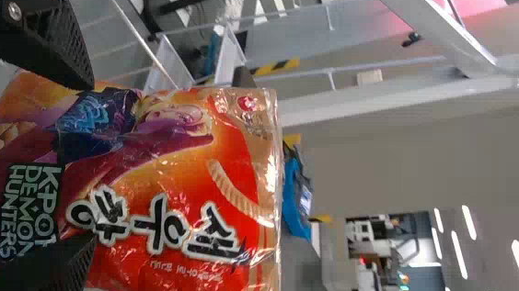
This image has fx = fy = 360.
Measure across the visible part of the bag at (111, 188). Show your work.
Physical size ≈ 11.8 cm
Edge pixels: (104, 289), (119, 89)
Size in pixels = √((119 − 104)² + (289 − 89)²) = 201 px
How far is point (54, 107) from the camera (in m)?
0.210
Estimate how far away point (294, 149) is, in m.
1.634
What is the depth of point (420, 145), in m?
1.644
